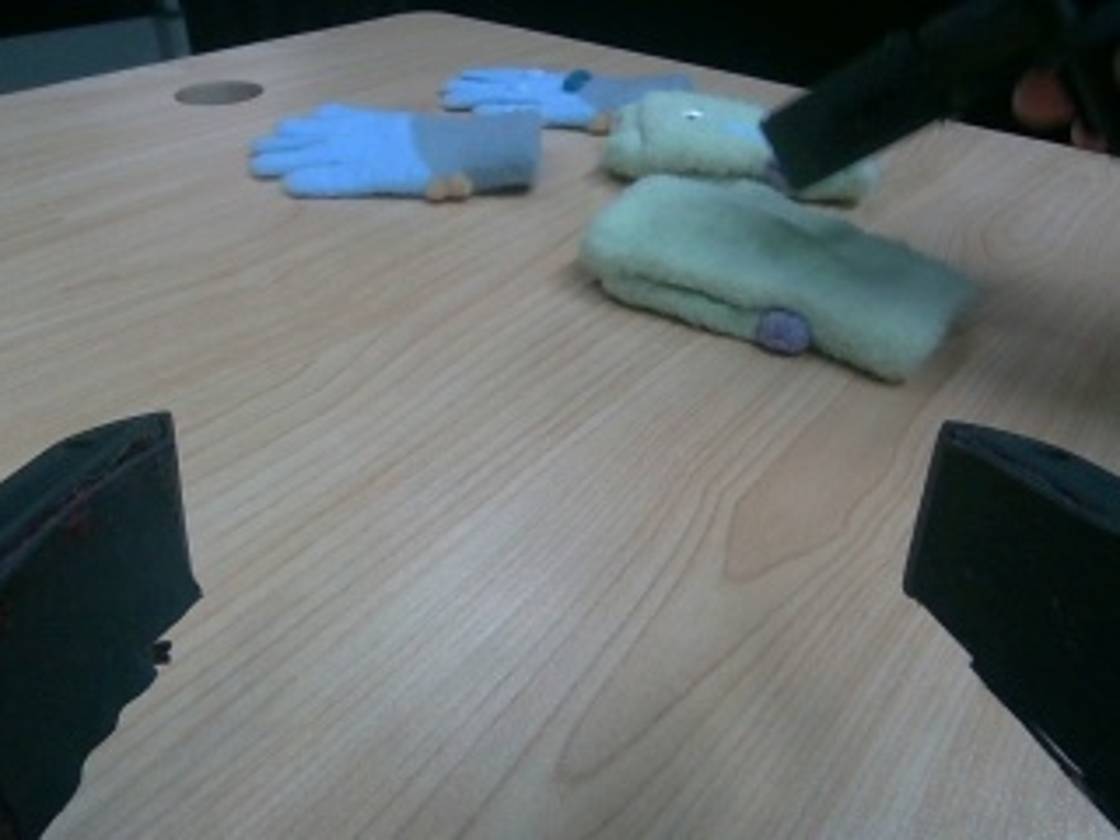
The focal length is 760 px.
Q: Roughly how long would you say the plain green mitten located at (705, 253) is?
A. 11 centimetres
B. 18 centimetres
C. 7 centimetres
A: A.
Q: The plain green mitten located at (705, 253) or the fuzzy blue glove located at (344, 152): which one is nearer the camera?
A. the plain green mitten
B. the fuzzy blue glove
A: A.
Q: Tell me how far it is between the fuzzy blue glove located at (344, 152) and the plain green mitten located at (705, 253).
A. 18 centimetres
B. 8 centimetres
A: A.
